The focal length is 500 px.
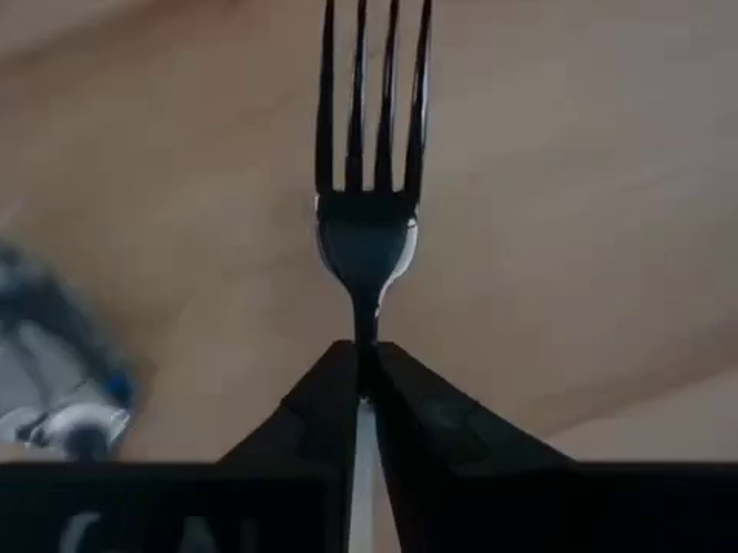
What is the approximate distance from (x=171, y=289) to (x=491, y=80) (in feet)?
0.325

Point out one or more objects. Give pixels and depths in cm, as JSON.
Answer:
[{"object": "fork", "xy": [366, 234], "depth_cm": 10.4}, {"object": "spoon", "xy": [11, 346], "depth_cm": 10.9}]

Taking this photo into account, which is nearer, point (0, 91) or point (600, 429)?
point (0, 91)

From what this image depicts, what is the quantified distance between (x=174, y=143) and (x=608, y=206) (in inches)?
4.49

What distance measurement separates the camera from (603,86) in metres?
0.133

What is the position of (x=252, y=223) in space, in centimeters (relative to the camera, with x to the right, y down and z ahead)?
(-3.0, -1.4, 12.8)

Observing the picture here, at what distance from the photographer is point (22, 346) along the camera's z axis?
0.110m

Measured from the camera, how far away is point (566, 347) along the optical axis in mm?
141

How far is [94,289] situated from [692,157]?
161 mm

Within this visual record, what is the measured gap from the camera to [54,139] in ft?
0.389

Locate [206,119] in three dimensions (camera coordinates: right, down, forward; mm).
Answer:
(-41, -40, 123)

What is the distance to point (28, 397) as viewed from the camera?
0.114m

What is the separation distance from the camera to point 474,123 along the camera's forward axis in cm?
13.2

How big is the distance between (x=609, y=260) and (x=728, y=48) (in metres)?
0.059

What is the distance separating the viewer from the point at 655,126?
136mm

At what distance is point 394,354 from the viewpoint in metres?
0.099
